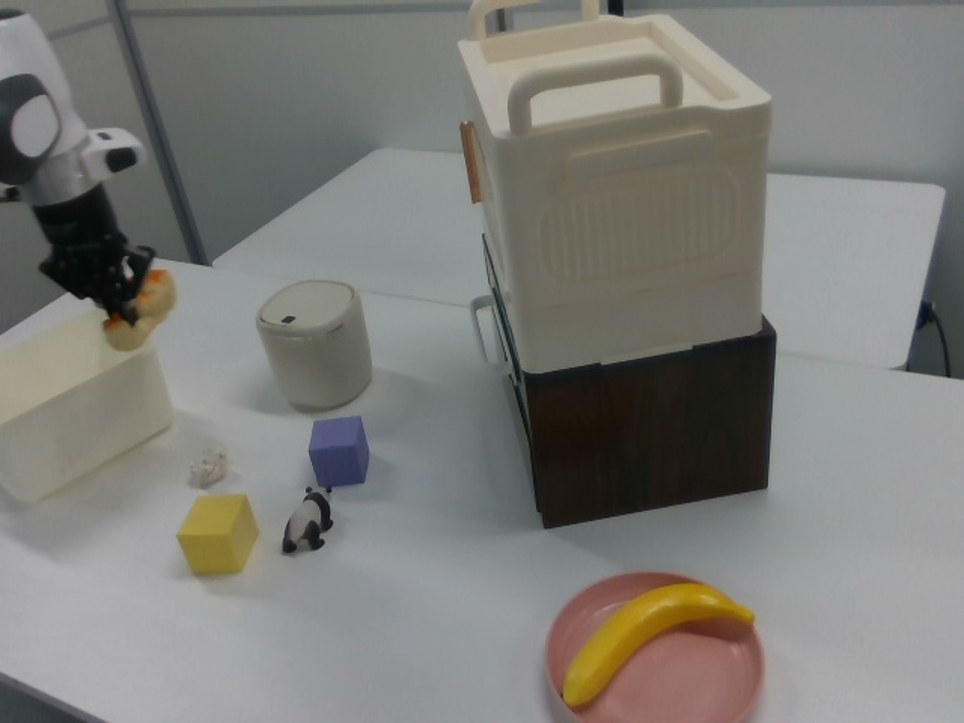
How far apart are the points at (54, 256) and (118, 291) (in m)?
0.08
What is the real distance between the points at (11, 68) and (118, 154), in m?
0.14
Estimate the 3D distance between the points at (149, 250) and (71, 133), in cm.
15.2
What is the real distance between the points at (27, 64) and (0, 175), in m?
0.12
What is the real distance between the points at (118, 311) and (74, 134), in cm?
22.8
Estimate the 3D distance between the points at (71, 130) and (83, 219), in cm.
9.2
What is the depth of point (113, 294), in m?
1.02
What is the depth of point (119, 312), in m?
1.04
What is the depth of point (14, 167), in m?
0.81
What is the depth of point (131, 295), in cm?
102.2
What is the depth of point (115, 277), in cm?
101.6
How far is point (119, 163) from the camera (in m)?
0.95
